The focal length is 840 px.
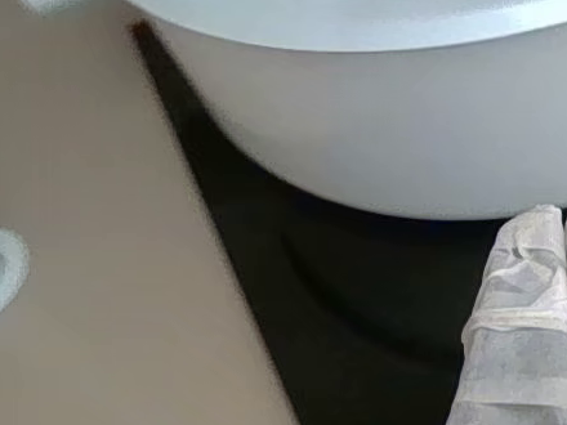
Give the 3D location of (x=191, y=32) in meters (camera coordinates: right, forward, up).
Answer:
(-0.028, 0.303, 0.060)

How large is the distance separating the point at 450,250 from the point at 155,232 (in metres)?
0.142

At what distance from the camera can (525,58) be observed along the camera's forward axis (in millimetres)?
259

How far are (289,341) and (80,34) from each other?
0.844ft

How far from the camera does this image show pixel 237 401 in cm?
33.9

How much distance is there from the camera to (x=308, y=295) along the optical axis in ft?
1.165

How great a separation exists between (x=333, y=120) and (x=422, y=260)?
75mm

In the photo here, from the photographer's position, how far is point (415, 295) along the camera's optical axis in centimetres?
33.6

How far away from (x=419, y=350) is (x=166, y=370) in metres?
0.107

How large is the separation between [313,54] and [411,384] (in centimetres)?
12.6

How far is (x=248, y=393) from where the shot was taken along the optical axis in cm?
33.9

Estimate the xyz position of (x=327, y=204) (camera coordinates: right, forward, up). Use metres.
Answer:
(0.021, 0.380, 0.004)

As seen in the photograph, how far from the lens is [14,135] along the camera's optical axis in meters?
0.487

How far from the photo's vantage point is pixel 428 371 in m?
0.313

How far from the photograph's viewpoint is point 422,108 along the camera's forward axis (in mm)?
285

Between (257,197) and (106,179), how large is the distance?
0.085m

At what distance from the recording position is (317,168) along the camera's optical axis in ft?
1.130

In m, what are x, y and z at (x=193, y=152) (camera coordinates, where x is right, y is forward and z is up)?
(-0.040, 0.432, 0.028)
